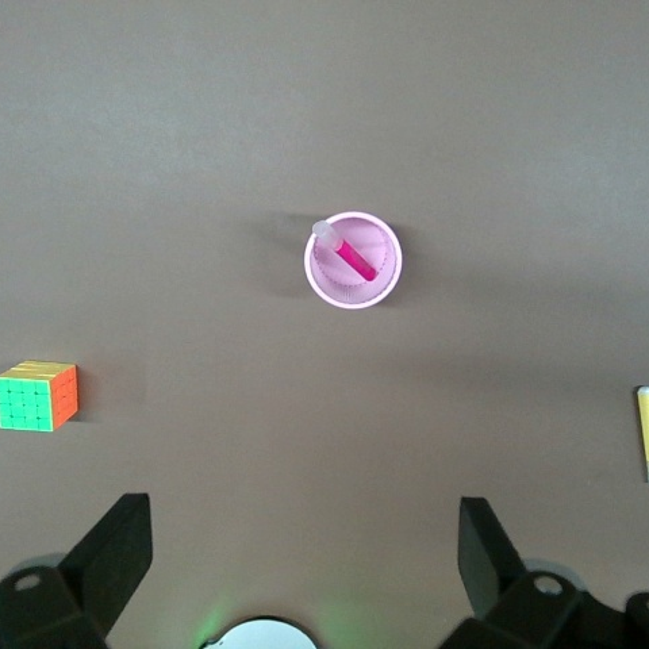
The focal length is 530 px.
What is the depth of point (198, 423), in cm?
63.0
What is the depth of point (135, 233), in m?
0.574
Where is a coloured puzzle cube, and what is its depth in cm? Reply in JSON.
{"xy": [38, 392], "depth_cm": 55.7}
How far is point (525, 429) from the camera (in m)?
0.632
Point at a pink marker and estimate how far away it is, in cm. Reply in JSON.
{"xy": [323, 230], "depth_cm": 46.6}
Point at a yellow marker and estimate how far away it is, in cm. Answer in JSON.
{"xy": [645, 392], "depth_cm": 61.4}
